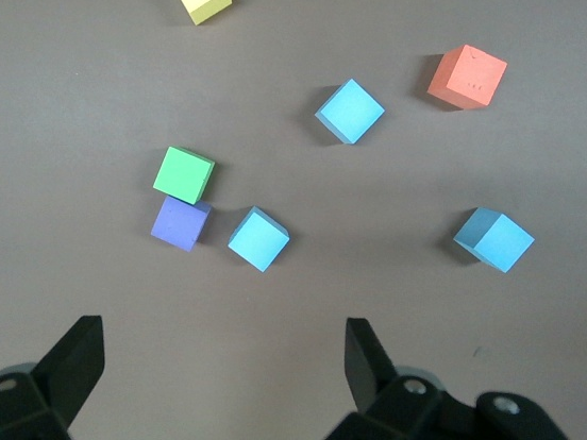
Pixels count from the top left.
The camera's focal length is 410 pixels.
What's the left-right, up-down, front-back correction to get the jaws on the green cube? Answer in a sentence. The three-part move needed to put the fingertips on the green cube is 7.8 centimetres left, 4.8 centimetres up and 39.1 centimetres forward.
In gripper terms, how much left/right and up/down until the tool tip points at the light blue block at <351, 111>? Answer in a sentence. Aiming the tool tip at the light blue block at <351, 111> without moving forward requires 14.3 centimetres right and 13.2 centimetres up.
Would the gripper have to move left or right to meet the purple block at <179, 222>? Answer in a sentence. Aligning the TCP with the purple block at <179, 222> requires a shift to the left.
What's the along-axis gap between the gripper tips and the light blue block at <351, 111>? Answer in a sentence. Measured along the approach axis, the fingertips are short of the light blue block at <351, 111> by 39.1 centimetres.
